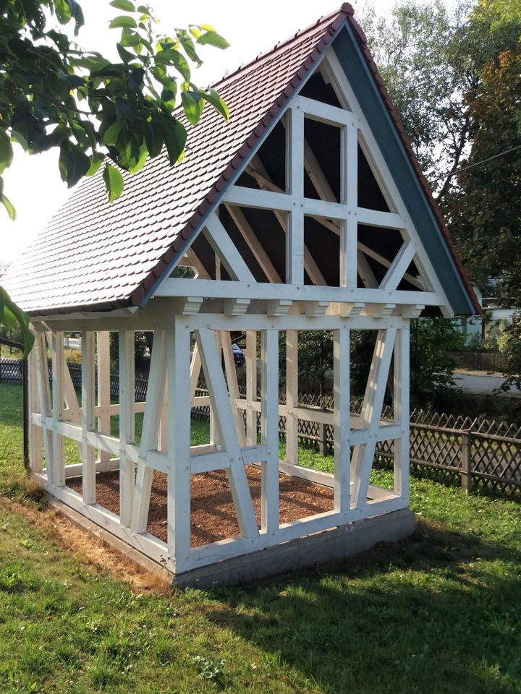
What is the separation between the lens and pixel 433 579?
6.17 meters

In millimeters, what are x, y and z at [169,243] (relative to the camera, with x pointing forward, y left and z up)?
(5086, 805, 921)

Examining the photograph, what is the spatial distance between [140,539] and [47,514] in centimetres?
237

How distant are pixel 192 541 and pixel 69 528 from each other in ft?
5.68

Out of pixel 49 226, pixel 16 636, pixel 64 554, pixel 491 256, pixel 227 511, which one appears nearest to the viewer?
pixel 16 636

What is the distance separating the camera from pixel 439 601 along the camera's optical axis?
18.4 ft

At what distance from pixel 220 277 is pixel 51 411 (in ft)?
11.4

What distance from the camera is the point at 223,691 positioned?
13.3 ft

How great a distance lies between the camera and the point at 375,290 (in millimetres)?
6918

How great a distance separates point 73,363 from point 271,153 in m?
22.0

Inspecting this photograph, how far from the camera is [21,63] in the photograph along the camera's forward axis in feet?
8.21

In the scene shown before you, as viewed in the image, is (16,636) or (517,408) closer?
(16,636)

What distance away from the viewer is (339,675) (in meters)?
4.26

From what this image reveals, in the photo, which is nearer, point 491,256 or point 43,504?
point 43,504

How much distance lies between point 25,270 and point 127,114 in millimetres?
7347

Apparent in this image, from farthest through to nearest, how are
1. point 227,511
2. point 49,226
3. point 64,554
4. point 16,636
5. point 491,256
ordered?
point 491,256
point 49,226
point 227,511
point 64,554
point 16,636

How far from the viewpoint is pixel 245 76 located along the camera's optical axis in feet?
23.5

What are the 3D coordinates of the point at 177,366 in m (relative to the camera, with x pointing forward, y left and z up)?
(5.54, 0.80, -0.19)

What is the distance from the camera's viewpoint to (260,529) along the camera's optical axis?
6.40 m

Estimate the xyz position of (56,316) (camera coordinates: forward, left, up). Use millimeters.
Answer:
(7574, 2690, 396)

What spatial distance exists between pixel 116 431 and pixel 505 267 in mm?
10828

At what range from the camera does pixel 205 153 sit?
19.7ft

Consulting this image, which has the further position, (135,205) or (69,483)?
(69,483)
